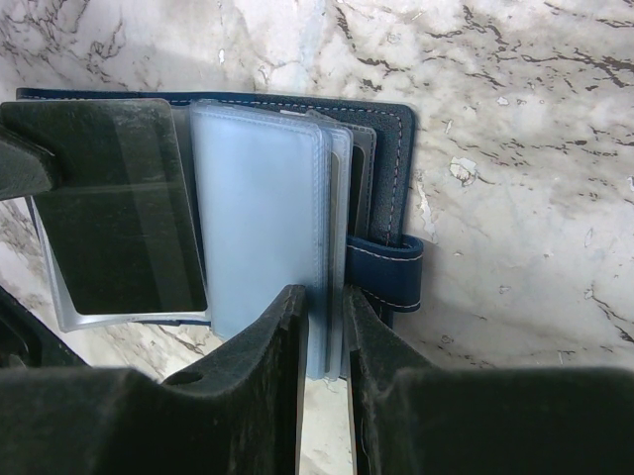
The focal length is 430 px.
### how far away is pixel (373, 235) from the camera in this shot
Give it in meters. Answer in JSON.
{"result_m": 0.141}

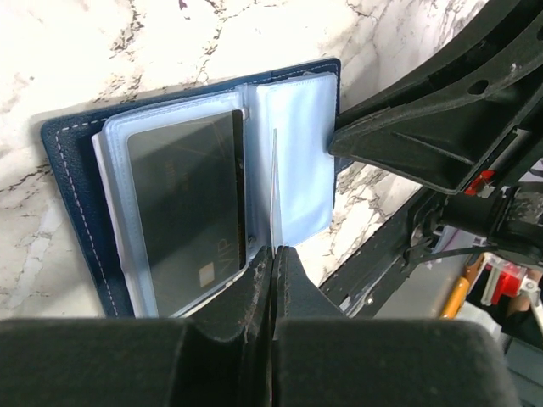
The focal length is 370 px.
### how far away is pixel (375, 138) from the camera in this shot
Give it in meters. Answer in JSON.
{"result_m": 0.202}

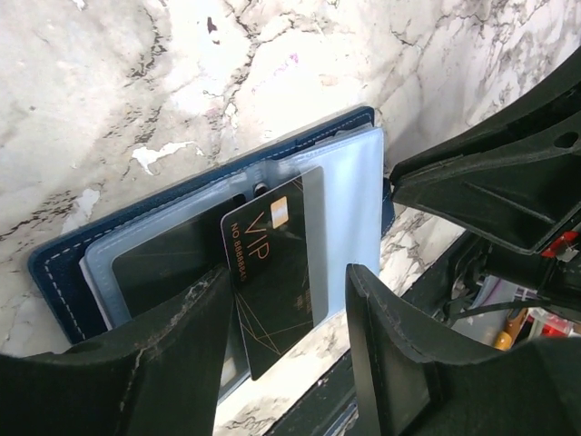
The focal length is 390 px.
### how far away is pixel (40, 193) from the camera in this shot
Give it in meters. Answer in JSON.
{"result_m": 0.106}

